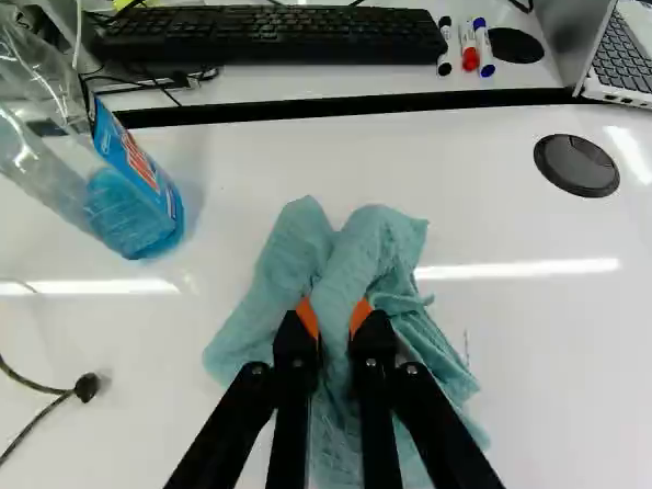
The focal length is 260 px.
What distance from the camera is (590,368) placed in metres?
0.18

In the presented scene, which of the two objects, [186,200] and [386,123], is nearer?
[186,200]

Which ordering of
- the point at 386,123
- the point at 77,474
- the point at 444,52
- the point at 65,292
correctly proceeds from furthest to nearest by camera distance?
the point at 444,52, the point at 386,123, the point at 65,292, the point at 77,474

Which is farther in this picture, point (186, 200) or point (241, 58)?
point (241, 58)

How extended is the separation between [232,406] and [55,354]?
19.5 cm

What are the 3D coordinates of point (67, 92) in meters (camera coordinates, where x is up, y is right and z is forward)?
(0.083, -0.141, 0.146)

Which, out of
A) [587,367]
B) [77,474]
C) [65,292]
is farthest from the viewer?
[65,292]

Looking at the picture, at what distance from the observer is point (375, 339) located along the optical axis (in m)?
0.12

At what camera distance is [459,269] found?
0.732ft

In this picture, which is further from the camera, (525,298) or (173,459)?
(525,298)

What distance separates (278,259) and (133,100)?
0.30 m

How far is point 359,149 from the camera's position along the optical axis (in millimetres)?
290

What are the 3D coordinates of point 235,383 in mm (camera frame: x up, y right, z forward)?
(-63, -41, 116)

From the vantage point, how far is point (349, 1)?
1.410 ft

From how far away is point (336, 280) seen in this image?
149 millimetres

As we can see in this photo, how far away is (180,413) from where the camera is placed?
0.579ft

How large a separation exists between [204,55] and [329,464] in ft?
1.43

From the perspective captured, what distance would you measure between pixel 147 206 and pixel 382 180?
0.21 m

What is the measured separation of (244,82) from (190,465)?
0.38 metres

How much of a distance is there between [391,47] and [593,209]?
11.42 inches

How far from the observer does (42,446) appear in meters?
0.17

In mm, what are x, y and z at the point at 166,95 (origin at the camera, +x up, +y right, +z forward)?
(180, -195, 331)

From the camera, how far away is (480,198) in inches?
10.12
